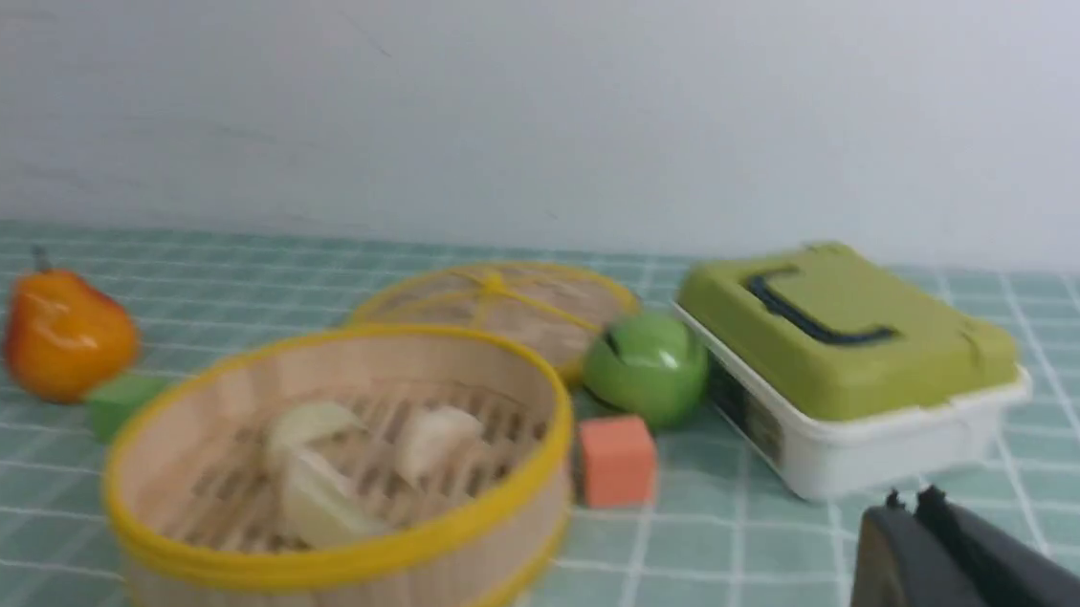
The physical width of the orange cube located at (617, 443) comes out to 38 millimeters.
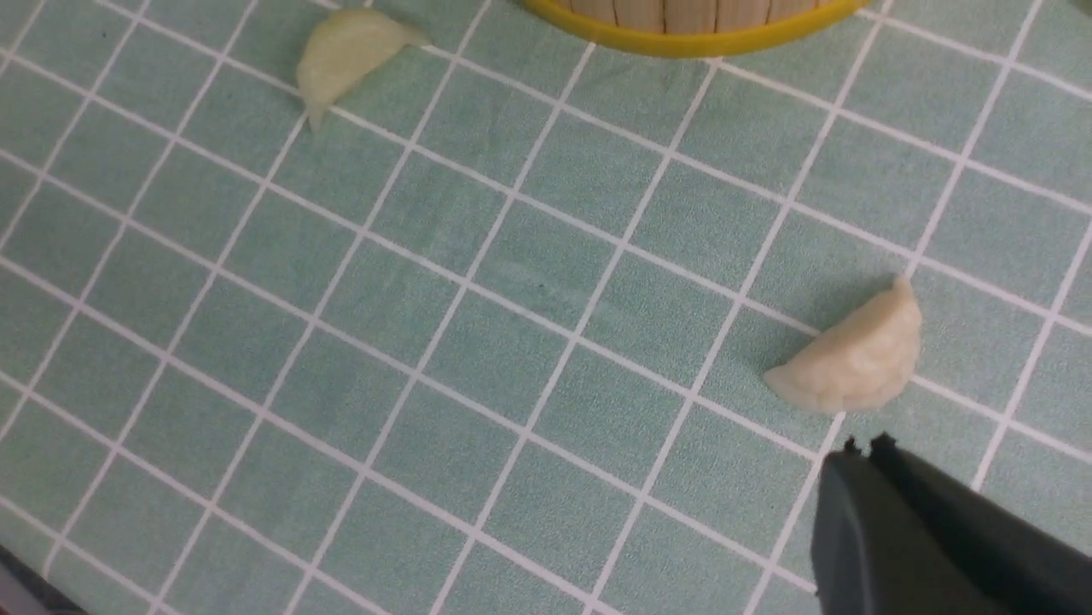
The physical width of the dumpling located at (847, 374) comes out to 31 millimeters.
